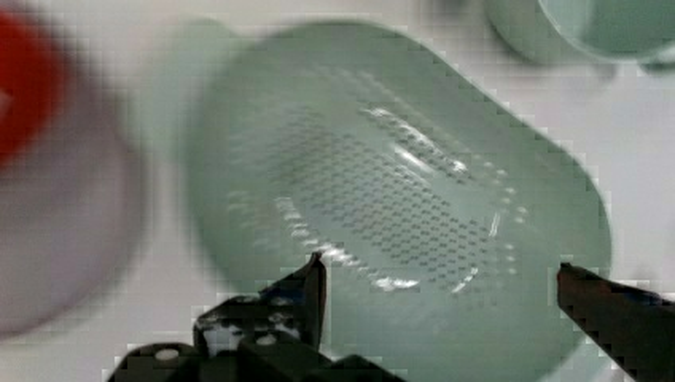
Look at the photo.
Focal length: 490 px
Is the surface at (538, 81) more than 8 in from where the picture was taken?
Yes
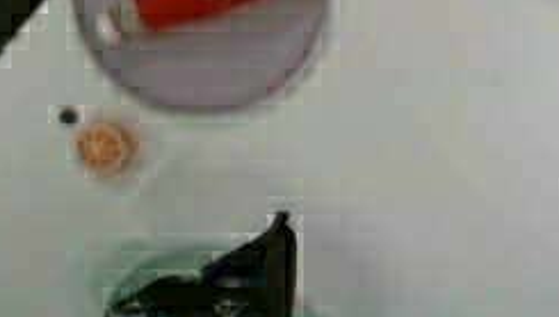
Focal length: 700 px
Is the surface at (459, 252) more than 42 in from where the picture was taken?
No
